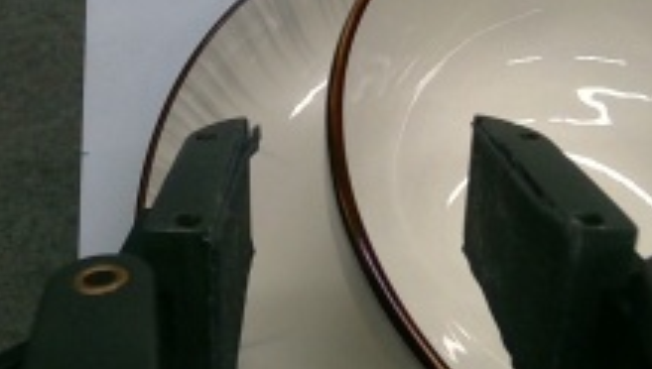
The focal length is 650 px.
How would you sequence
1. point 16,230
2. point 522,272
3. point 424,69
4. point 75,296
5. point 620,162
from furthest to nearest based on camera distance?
1. point 16,230
2. point 620,162
3. point 424,69
4. point 522,272
5. point 75,296

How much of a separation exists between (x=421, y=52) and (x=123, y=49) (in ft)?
0.30

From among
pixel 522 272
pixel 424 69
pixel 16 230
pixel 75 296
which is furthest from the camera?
pixel 16 230

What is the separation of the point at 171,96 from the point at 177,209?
7.8cm

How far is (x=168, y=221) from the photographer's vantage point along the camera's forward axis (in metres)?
0.07

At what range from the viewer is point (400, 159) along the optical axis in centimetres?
15.4

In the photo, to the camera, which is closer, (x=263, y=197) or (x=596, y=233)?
(x=596, y=233)

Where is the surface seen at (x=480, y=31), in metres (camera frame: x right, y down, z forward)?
(0.037, -0.037, 0.156)

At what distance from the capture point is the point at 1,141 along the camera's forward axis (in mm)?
850

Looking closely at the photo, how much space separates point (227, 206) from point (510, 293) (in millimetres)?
40

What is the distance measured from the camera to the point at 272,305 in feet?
0.50

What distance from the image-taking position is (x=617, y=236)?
0.07 meters

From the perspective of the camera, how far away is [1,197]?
818mm

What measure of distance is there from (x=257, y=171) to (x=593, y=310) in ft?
0.33

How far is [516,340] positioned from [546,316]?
0.01 m

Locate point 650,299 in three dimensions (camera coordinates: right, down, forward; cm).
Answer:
(3.3, 1.2, 6.9)

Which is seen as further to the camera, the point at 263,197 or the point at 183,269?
the point at 263,197

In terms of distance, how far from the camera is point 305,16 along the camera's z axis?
0.554 feet

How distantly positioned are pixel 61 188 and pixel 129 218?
72.8 cm

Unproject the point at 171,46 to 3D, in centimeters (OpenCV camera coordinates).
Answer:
(-4.6, -4.1, 18.8)

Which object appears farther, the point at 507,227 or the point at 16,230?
the point at 16,230

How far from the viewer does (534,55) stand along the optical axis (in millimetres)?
165

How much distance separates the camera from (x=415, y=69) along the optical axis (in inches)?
5.92
